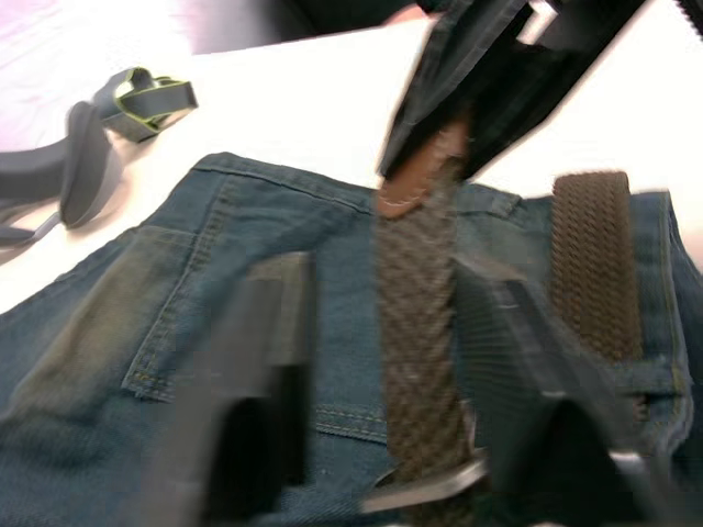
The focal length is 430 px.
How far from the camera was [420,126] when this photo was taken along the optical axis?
0.11 meters

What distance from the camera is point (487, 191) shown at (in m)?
0.27

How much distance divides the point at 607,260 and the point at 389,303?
0.14m

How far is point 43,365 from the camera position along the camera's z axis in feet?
0.72

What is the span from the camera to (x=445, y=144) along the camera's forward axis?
0.11 metres

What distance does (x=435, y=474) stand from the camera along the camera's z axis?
90 millimetres

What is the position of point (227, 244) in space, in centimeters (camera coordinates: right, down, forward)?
(-7.6, -1.1, 27.4)

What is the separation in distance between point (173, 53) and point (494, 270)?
26.94 inches

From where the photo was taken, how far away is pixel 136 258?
266 millimetres

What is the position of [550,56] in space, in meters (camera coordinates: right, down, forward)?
(0.050, -0.050, 0.106)

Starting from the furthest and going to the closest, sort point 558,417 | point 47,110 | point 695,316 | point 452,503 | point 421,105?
1. point 47,110
2. point 695,316
3. point 421,105
4. point 452,503
5. point 558,417

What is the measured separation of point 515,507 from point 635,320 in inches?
5.55

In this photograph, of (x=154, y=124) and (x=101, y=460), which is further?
(x=154, y=124)

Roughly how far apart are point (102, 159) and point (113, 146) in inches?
0.85

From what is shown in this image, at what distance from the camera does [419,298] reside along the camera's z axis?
98 mm

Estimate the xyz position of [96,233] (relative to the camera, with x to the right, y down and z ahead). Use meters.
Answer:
(-0.247, -0.027, 0.424)

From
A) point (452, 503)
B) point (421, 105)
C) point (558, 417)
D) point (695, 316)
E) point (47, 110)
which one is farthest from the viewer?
point (47, 110)

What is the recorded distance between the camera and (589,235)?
0.21m

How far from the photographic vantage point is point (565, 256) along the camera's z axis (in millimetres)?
207

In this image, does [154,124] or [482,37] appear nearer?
[482,37]

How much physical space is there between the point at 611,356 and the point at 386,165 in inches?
5.18

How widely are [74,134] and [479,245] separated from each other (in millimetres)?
380

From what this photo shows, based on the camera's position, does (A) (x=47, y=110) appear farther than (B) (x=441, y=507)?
Yes
